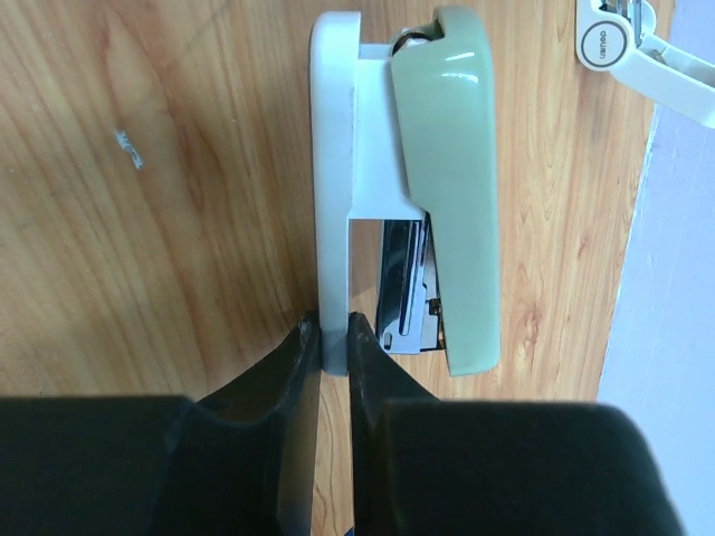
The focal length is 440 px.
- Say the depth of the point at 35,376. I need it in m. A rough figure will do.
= 0.10
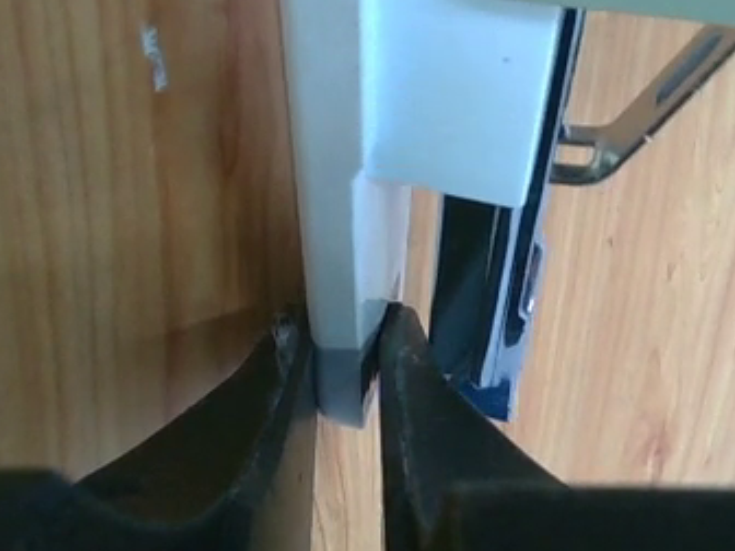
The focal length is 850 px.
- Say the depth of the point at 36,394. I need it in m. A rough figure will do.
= 0.12
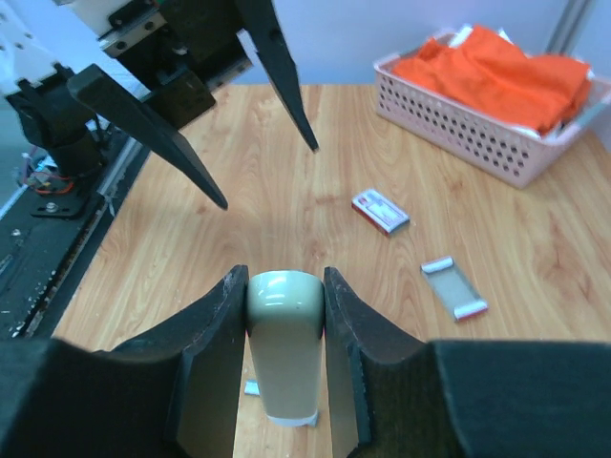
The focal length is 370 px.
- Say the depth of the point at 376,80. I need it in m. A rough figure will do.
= 0.60
